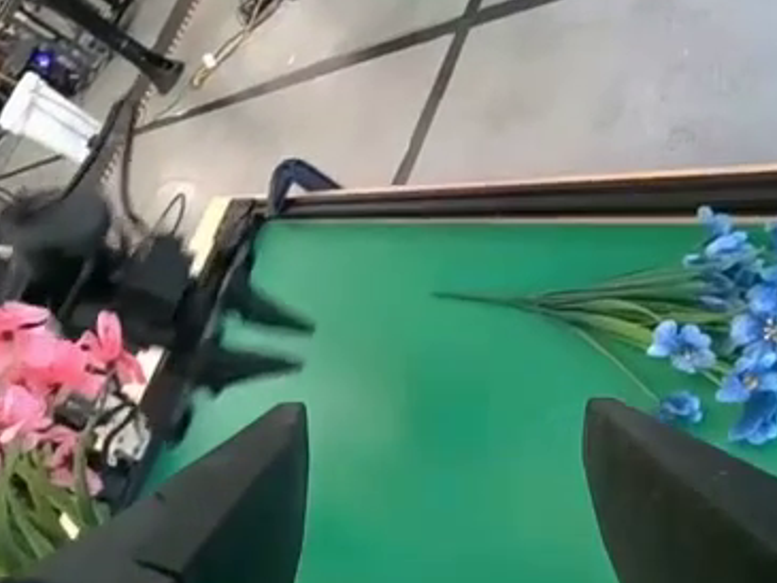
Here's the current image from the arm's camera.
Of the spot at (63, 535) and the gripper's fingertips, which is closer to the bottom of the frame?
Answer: the spot at (63, 535)
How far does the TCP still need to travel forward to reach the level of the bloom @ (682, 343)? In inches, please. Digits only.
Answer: 9.8
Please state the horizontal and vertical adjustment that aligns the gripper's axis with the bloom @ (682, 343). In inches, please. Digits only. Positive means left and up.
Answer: (-6.0, -3.7)
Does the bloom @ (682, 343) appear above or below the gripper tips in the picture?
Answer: above
